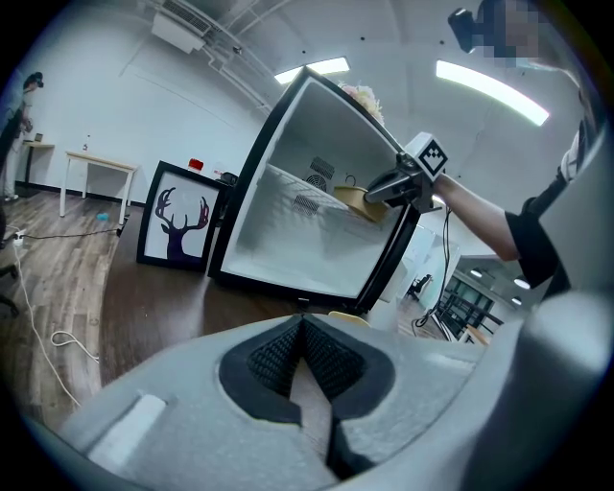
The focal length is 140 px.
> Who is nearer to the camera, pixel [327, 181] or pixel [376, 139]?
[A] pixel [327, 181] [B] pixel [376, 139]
B
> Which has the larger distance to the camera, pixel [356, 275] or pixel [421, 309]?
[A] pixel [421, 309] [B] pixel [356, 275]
A
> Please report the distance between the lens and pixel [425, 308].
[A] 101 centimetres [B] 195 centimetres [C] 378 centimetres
C
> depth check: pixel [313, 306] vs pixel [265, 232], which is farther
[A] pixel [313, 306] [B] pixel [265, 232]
B
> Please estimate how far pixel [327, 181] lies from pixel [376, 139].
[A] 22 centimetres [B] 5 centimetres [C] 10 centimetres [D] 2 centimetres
A
